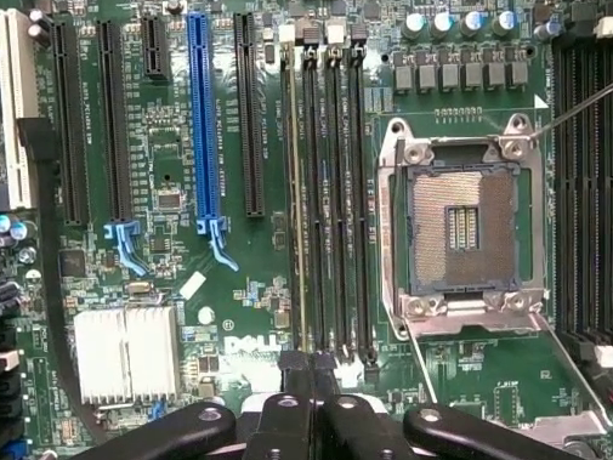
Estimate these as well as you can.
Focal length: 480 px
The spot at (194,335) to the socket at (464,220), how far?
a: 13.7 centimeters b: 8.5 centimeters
a
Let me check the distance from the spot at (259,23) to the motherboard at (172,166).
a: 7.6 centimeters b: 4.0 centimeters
a
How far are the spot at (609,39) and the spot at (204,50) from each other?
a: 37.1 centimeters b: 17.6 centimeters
b
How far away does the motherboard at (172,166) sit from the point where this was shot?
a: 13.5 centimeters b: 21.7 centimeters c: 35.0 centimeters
b
